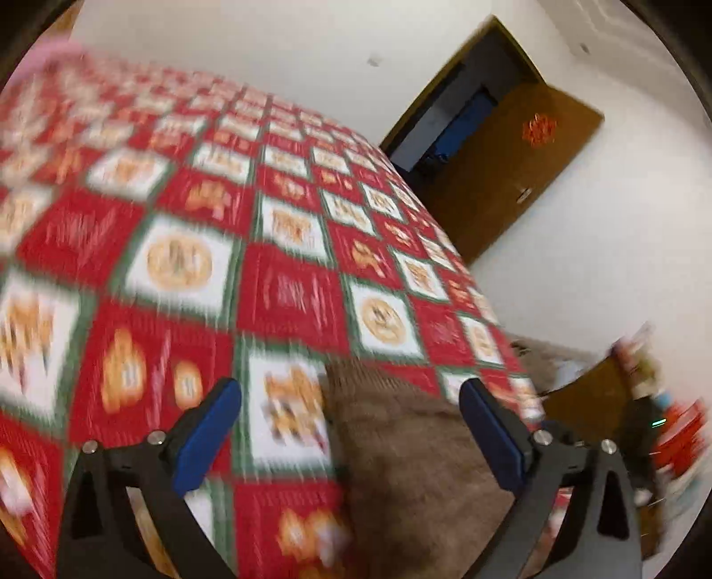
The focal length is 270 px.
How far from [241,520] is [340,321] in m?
0.175

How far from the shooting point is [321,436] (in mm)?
160

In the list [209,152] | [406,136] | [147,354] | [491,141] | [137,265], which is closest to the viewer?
[147,354]

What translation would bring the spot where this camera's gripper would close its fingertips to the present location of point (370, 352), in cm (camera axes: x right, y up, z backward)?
(2.1, -0.8, -10.3)

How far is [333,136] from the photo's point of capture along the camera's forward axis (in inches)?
25.94

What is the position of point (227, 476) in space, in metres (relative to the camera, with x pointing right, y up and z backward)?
(-0.064, -0.092, -0.113)

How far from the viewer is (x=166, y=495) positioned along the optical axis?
0.043m

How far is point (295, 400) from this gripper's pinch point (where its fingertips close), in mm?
57

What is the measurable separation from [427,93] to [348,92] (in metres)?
0.629

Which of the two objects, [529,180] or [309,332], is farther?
[529,180]

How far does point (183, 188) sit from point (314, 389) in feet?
0.744

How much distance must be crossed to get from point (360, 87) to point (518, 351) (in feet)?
6.539

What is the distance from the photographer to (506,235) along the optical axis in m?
1.870

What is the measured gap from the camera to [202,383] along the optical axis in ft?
0.453

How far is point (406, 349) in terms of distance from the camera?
263 mm

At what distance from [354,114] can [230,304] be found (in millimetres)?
1992

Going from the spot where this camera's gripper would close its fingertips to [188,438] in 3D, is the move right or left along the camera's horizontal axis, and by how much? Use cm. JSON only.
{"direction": "left", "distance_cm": 4.8}

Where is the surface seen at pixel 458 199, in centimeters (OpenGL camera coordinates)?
(99.6, 92.4, -216.4)

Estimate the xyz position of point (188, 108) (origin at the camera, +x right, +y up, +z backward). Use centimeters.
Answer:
(-30.5, 37.3, -35.3)

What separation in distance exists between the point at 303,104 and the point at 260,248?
181.8 centimetres

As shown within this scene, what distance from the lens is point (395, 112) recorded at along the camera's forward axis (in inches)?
65.66

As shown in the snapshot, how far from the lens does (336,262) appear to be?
286 mm

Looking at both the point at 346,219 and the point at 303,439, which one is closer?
the point at 303,439

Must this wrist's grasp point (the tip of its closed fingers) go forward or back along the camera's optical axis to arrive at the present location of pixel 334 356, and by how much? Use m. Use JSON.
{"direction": "forward", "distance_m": 0.078}

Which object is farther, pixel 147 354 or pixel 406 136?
pixel 406 136

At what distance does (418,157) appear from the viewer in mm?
3648

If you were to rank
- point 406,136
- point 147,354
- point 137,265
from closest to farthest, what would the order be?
point 147,354
point 137,265
point 406,136
